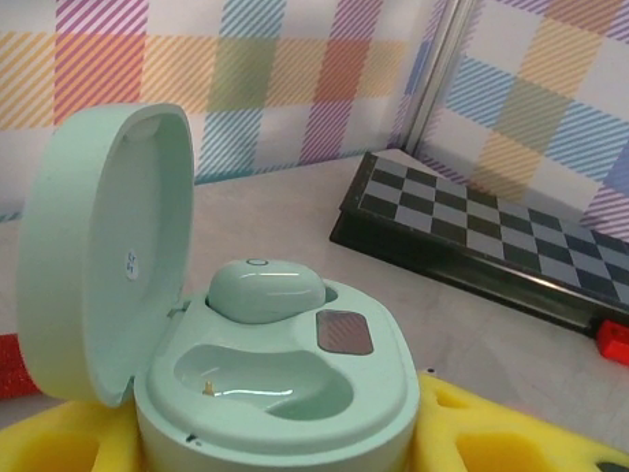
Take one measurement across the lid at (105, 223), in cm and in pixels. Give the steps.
Actual size ≈ 3.7 cm
Edge pixels: (94, 400), (114, 105)
Size in the image = √((114 − 94)² + (400 − 105)²) = 296 px
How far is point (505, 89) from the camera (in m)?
0.81
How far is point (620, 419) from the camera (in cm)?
44.9
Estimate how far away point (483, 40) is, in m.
0.82
